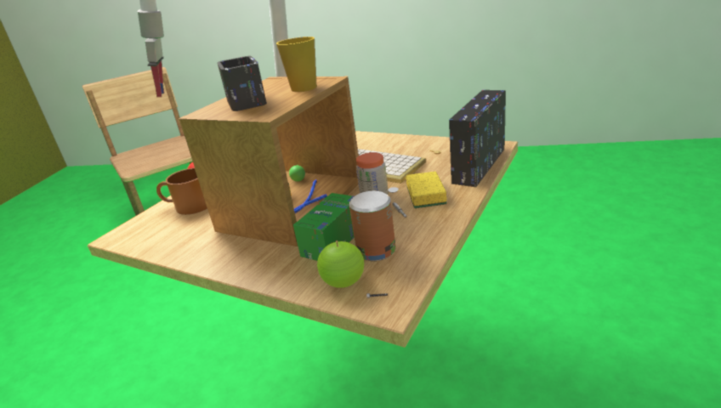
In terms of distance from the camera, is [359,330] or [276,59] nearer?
[359,330]

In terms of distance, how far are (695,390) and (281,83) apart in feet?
4.883

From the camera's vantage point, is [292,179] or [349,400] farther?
[349,400]

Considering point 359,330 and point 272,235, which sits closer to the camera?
point 359,330

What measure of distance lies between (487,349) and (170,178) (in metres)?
1.187

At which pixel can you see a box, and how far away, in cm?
[324,225], 84.9 cm

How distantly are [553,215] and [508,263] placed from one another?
474mm

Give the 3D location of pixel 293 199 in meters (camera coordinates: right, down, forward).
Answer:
(-0.154, -0.011, 1.088)

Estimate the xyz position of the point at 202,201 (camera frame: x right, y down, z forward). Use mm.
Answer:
(-374, -5, 1121)

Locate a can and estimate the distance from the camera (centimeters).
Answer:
(373, 225), 81.8 centimeters

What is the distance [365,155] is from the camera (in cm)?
104.7

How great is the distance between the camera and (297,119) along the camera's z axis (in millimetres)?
1142

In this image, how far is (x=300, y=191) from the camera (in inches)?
44.05

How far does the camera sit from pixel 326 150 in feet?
3.767

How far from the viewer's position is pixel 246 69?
2.880 feet

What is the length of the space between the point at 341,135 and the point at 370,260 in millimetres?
370

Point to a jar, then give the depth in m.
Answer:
(371, 172), 1.016 m

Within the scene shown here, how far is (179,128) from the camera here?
8.940 feet

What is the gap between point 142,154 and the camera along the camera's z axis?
8.367 feet

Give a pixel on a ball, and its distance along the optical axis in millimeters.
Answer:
[297,173], 1146 millimeters

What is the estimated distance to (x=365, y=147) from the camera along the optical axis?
53.51 inches
